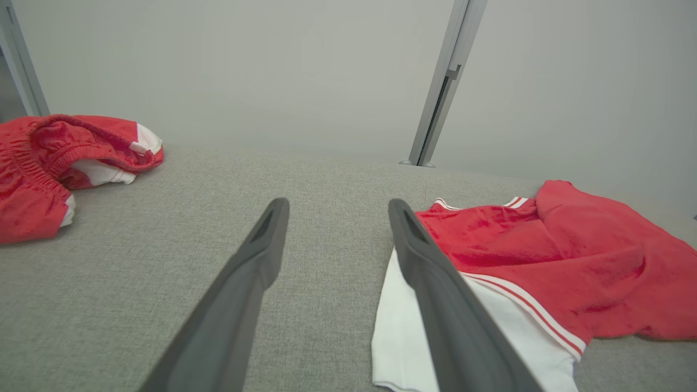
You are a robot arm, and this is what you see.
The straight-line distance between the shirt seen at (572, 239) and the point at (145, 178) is 462 mm.
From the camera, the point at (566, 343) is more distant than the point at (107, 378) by 41 mm.
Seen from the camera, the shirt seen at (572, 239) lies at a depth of 250 mm.
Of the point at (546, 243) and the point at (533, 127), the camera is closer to the point at (546, 243).
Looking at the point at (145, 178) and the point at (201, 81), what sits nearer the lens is the point at (145, 178).
